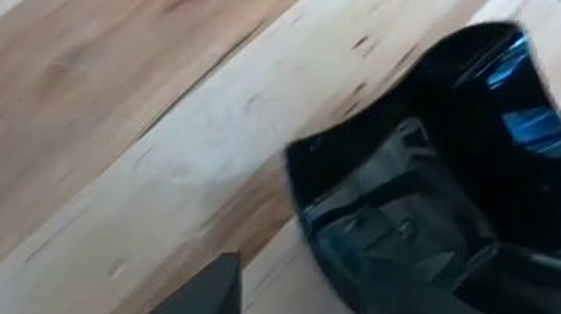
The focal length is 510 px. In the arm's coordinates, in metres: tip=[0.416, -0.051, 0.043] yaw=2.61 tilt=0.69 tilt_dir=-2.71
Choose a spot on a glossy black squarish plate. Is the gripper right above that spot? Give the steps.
Glossy black squarish plate: at (483, 189)
Going straight down, the gripper lands at: (260, 284)
Error right in the image ≈ 0.055 m
Error up in the image ≈ 0.025 m
Image right, in the arm's axes = (cos(yaw), sin(yaw)) = (cos(2.61), sin(2.61)) = (-0.862, 0.507)
Image up, in the arm's axes = (-sin(yaw), cos(yaw)) = (-0.507, -0.862)
Move = error right · image right + error up · image up = 0.055 · (-0.862, 0.507) + 0.025 · (-0.507, -0.862) = (-0.060, 0.006) m
New position = tip + move = (0.416, -0.051) + (-0.060, 0.006) = (0.356, -0.045) m
Distance to move = √((-0.060)² + 0.006²) = 0.060 m
Lined up (within 0.02 m)? 0.060 ≥ 0.02, so no
